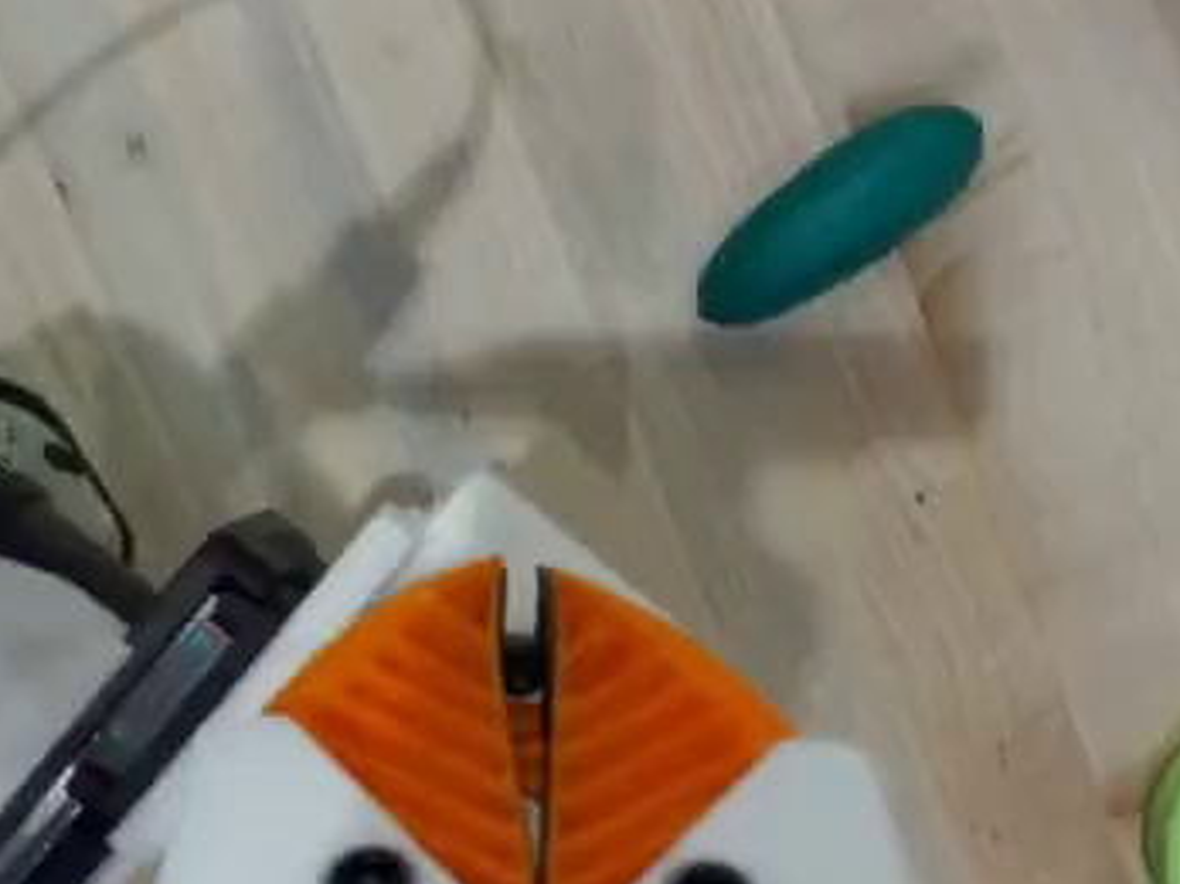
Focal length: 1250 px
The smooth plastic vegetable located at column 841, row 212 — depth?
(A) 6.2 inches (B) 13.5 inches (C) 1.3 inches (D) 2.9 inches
B
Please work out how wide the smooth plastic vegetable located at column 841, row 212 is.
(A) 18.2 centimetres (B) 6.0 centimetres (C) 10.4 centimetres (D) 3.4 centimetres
D
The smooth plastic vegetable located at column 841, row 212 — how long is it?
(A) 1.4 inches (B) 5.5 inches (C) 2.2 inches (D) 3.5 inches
D
